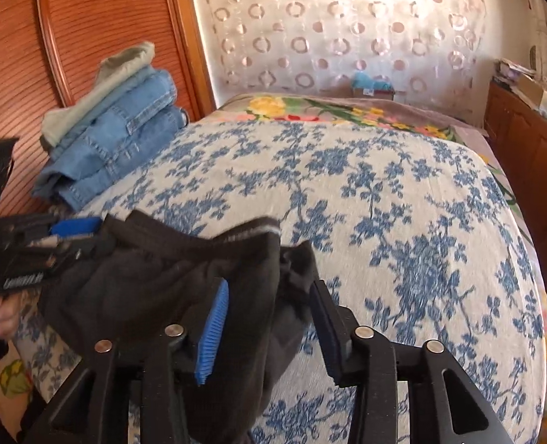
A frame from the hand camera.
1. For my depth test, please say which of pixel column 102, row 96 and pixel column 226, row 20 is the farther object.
Pixel column 226, row 20
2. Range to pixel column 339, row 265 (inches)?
7.0 inches
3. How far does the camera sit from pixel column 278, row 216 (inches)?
8.8 inches
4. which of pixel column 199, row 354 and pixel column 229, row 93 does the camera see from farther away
Pixel column 229, row 93
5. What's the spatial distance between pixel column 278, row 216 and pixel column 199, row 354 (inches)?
6.5 inches
